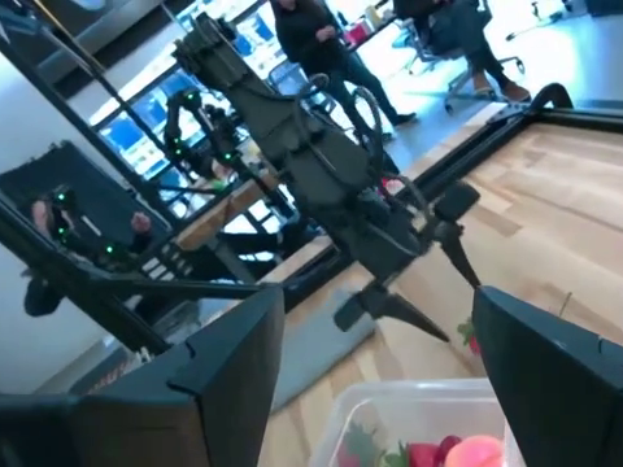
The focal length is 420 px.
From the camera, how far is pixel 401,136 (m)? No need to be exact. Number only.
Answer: 3.59
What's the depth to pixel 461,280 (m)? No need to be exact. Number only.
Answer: 0.50
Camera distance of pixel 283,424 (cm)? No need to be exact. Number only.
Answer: 51
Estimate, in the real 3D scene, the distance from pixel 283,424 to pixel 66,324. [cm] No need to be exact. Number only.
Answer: 379
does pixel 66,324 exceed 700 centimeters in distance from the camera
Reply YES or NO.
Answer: NO.
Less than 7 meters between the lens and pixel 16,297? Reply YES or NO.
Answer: YES.
